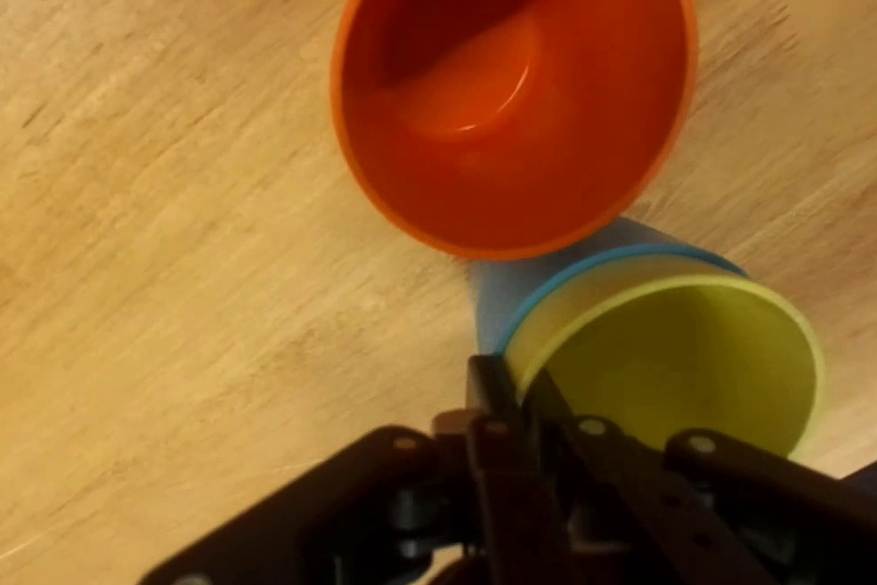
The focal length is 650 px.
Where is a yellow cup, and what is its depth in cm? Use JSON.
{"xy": [677, 350], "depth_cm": 21.5}
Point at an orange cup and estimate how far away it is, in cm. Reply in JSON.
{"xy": [510, 101], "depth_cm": 21.4}
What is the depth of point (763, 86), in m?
0.222
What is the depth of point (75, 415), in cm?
26.8
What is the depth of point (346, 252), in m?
0.242
